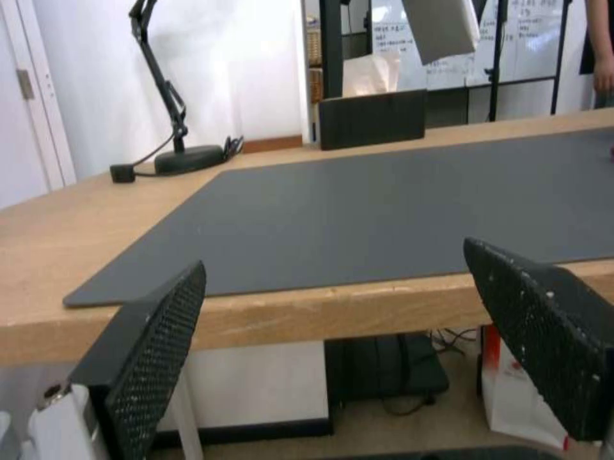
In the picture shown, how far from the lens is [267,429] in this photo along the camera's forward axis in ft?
3.38

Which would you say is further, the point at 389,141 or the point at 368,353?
the point at 368,353

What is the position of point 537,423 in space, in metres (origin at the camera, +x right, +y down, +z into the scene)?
(0.742, 0.467, 0.996)

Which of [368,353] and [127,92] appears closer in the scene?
[127,92]

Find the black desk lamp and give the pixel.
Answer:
(185, 156)

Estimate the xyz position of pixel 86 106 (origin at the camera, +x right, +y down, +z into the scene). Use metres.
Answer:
(-0.610, -0.258, 0.854)

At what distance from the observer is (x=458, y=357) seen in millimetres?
1227

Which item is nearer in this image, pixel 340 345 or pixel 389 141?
pixel 389 141

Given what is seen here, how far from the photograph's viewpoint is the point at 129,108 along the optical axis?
86.2 cm

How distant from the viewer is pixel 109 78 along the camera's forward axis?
836mm

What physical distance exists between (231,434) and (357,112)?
2.828ft

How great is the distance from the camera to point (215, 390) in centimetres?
102.4

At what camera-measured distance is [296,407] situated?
3.356 feet

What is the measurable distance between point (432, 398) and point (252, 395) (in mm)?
630

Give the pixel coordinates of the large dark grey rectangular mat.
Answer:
(396,211)

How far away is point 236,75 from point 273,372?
2.260 ft

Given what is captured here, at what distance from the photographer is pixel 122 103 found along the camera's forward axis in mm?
858

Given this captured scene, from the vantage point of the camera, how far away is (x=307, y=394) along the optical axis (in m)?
1.00

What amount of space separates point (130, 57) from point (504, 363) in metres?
1.28
